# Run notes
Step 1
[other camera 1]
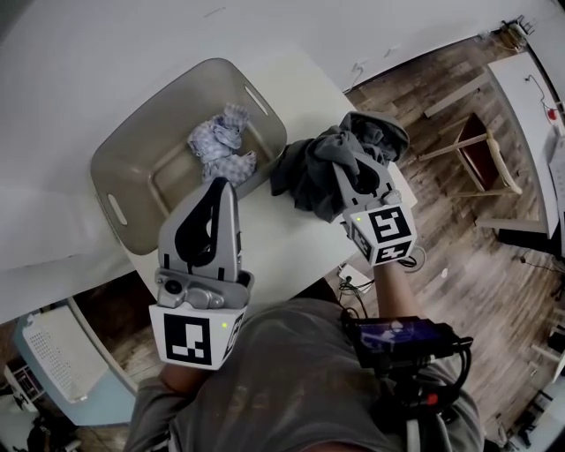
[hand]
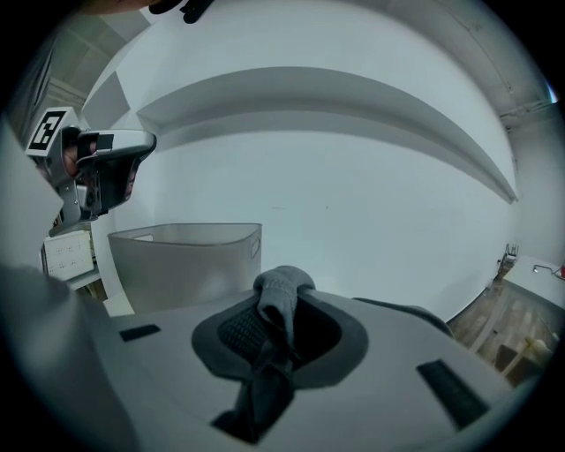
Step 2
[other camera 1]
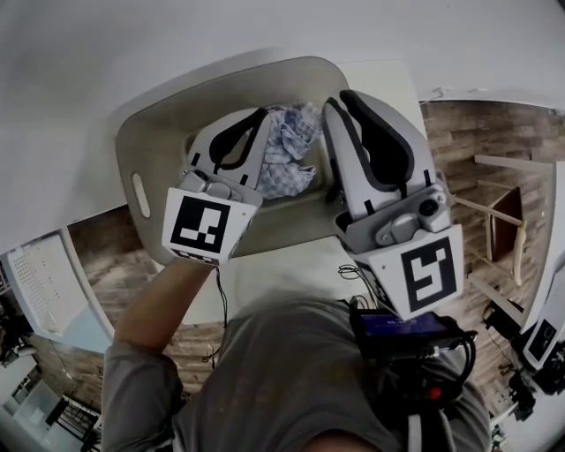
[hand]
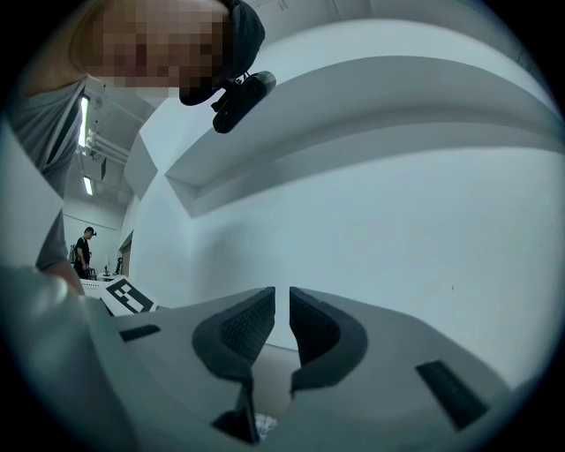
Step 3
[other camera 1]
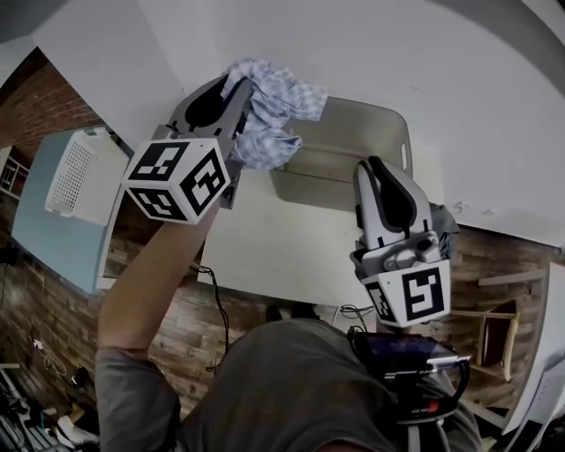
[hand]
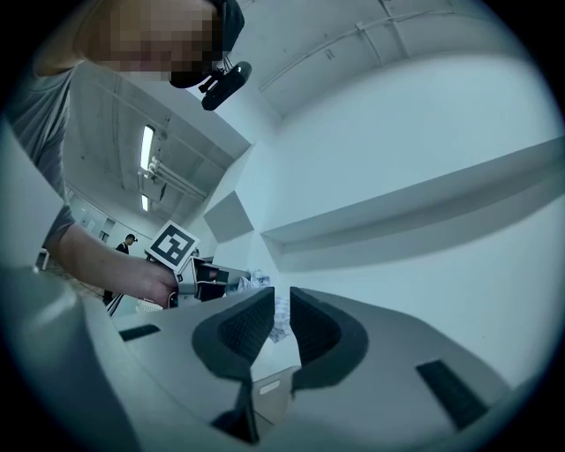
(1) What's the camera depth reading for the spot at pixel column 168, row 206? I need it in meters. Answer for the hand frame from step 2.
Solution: It's roughly 0.423 m from the lens.
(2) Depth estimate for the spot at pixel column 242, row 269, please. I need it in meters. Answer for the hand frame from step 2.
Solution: Around 0.329 m.
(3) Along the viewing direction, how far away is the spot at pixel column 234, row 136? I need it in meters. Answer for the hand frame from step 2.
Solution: About 0.324 m from the camera.
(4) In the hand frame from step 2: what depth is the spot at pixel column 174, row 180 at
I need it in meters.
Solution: It's roughly 0.453 m from the lens.
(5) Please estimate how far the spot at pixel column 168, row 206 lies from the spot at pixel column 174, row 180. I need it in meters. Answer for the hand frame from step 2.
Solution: Estimated: 0.119 m.
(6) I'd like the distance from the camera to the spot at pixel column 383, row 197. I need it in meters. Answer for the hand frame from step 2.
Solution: About 0.220 m from the camera.
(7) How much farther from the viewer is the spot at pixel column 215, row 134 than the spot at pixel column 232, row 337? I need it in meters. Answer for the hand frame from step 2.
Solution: That's about 0.247 m.
